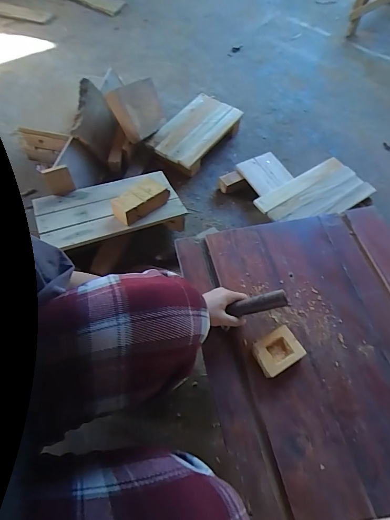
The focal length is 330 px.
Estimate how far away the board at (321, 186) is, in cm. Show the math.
Edges: (253, 203), (375, 189)
Real size ≈ 35.6 cm
Apparent size = √((375 − 253)² + (203 − 189)²) = 123 px
Distance = focal length × real size ÷ apparent size = 330 × 35.6 ÷ 123 = 95.5 cm
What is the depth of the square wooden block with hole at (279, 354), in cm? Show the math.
Edges: (258, 365), (296, 339)
Real size ≈ 8.5 cm
Apparent size = √((296 − 258)² + (365 − 339)²) = 46 px
Distance = focal length × real size ÷ apparent size = 330 × 8.5 ÷ 46 = 61.0 cm
